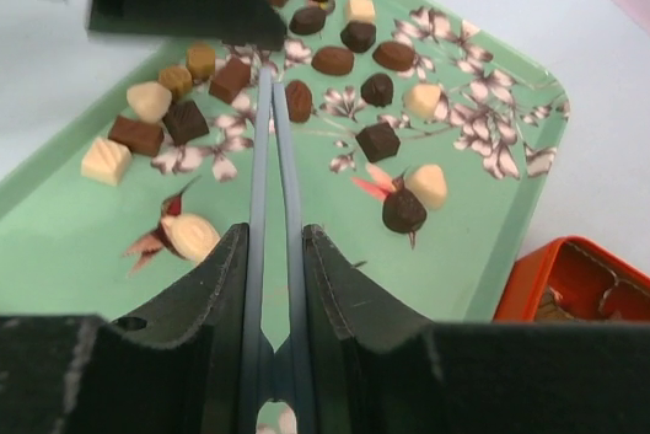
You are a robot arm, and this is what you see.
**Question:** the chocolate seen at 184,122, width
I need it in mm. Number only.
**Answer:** 26

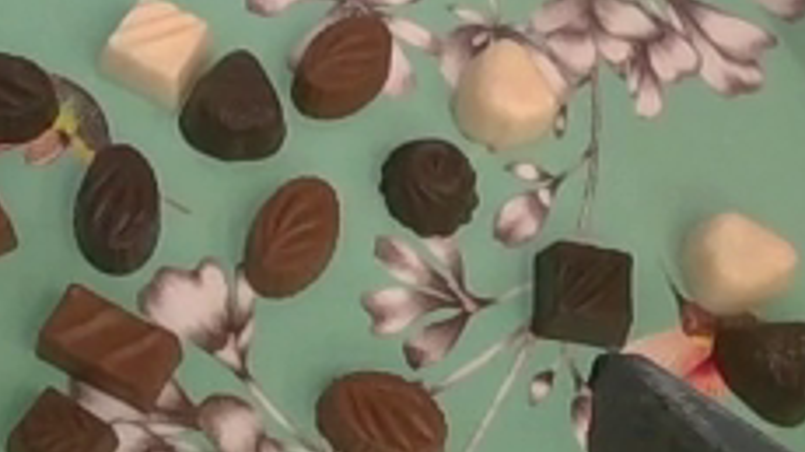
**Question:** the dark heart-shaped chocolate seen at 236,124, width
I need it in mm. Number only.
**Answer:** 29

